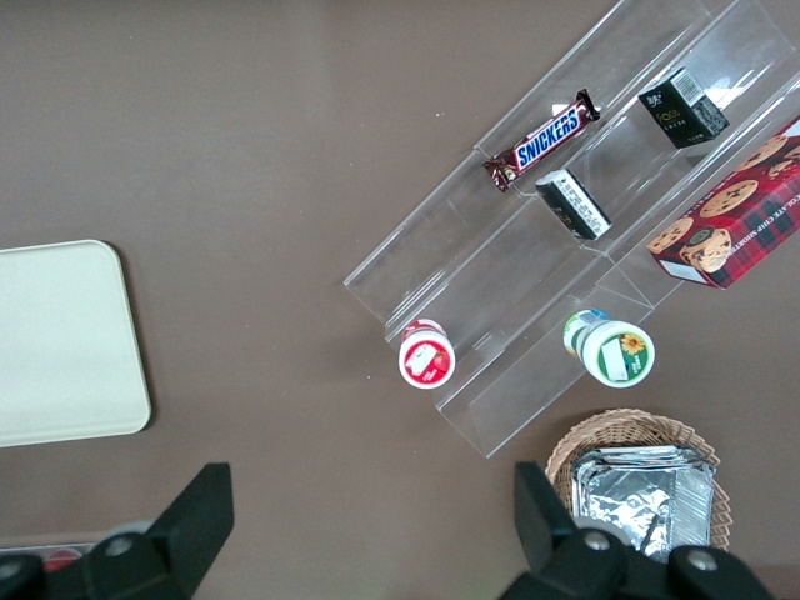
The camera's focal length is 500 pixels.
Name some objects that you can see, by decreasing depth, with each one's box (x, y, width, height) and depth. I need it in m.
round wicker basket: [546, 409, 186, 141], 0.618 m
clear acrylic display rack: [345, 0, 455, 456], 0.609 m
brown chocolate bar: [482, 90, 118, 101], 0.511 m
small black box: [536, 169, 75, 71], 0.445 m
white red cup: [399, 319, 57, 71], 0.444 m
white green cup: [564, 309, 91, 79], 0.379 m

